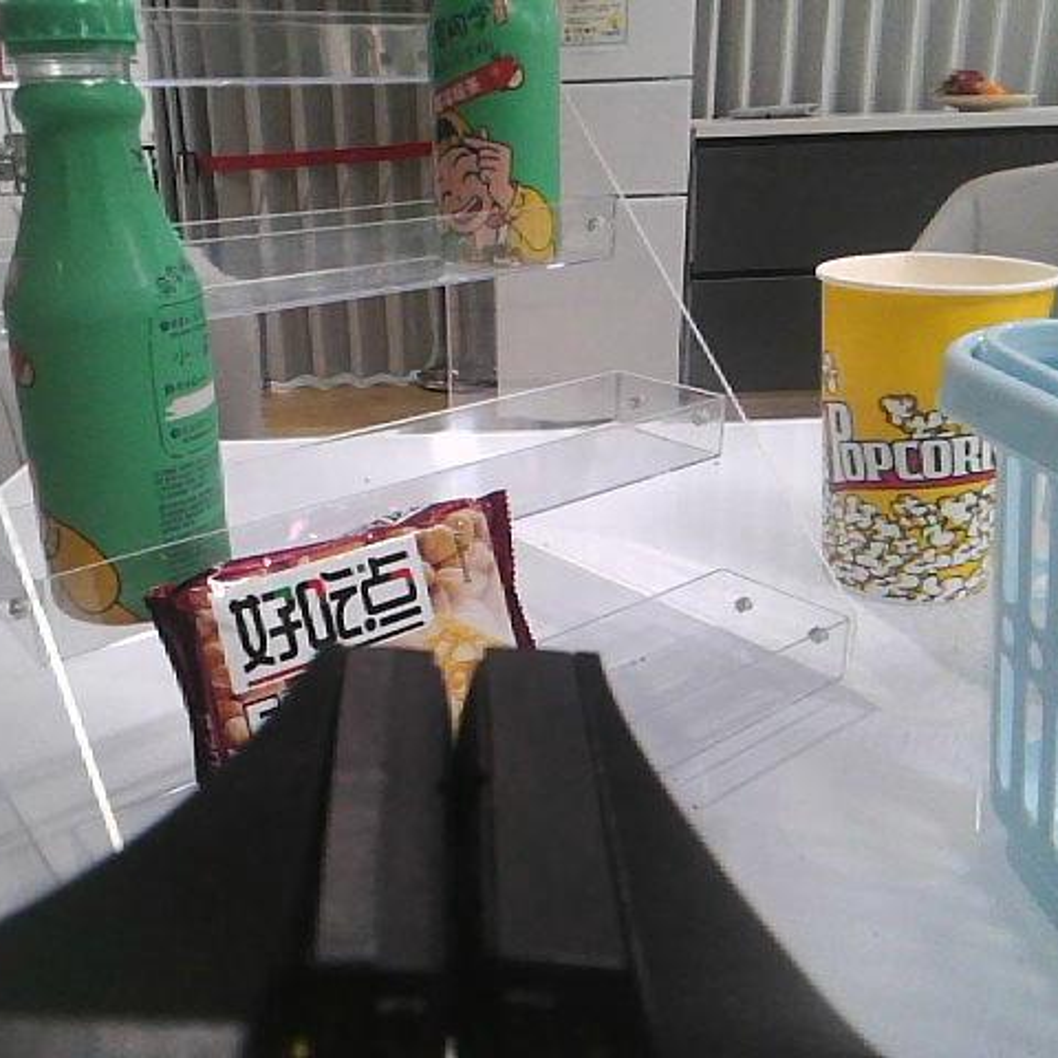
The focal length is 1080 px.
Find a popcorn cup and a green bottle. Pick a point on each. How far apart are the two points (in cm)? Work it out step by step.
Popcorn cup: pixel (922, 422), depth: about 55.7 cm
Green bottle: pixel (109, 331), depth: about 35.0 cm
Offset in the image plane: about 35.0 cm
Depth offset = 55.7 - 35.0 = 20.7 cm
Straight-line distance = sqrt(offset in the image plane^2 + depth offset^2) = sqrt(35.0^2 + 20.7^2) = 40.7 cm
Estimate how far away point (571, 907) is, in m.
0.073
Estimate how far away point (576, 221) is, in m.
0.563
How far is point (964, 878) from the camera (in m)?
0.392
